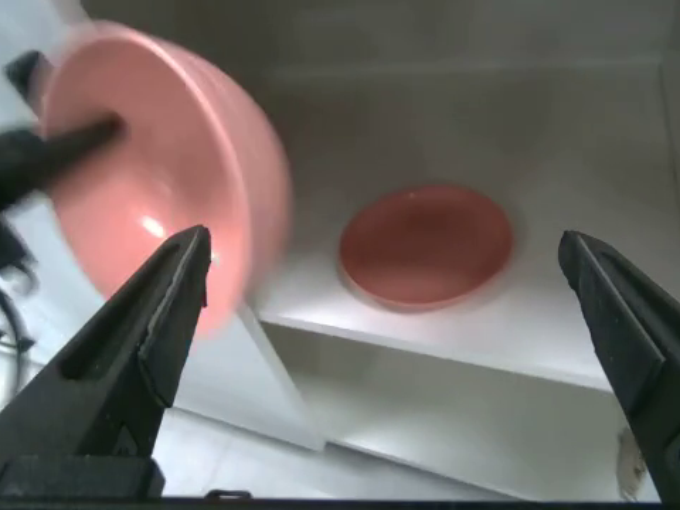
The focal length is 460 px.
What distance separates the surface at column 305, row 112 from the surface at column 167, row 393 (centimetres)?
approximately 67.1 centimetres
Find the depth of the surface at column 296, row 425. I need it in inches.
approximately 22.2 inches
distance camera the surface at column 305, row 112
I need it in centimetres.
approximately 71.8 centimetres
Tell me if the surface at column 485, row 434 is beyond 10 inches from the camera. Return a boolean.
true
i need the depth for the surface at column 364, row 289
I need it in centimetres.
approximately 42.9 centimetres
